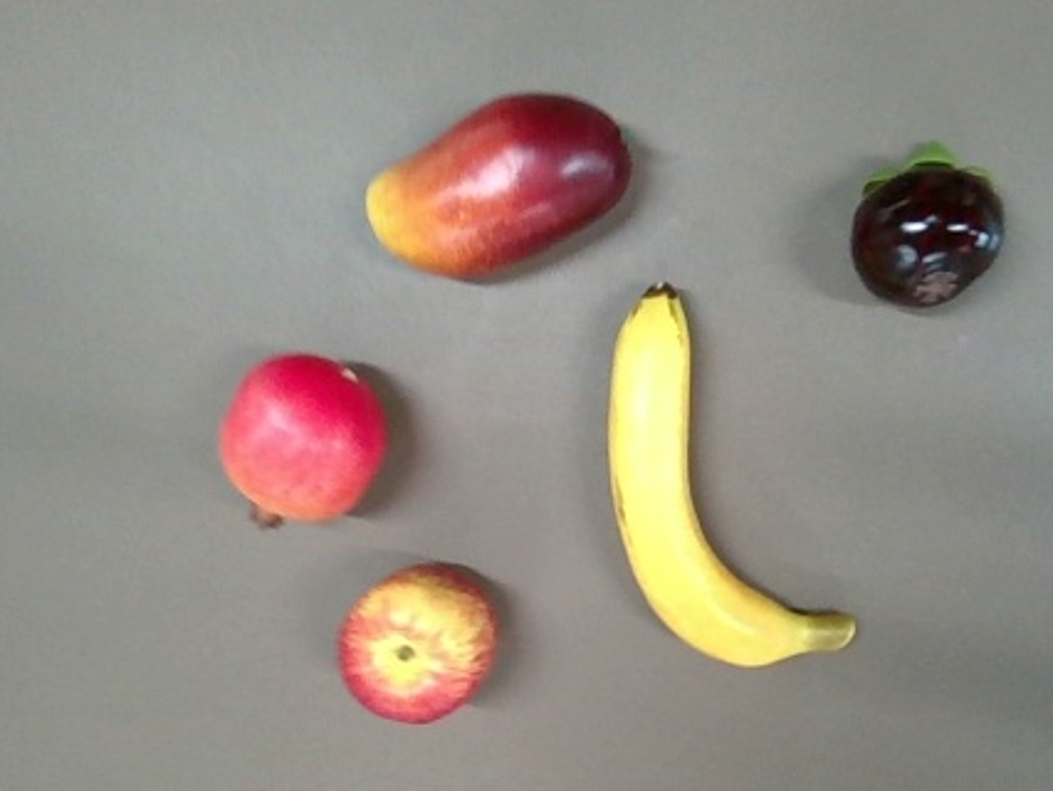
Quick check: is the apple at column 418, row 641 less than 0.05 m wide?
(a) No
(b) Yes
a
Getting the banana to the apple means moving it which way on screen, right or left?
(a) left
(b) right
a
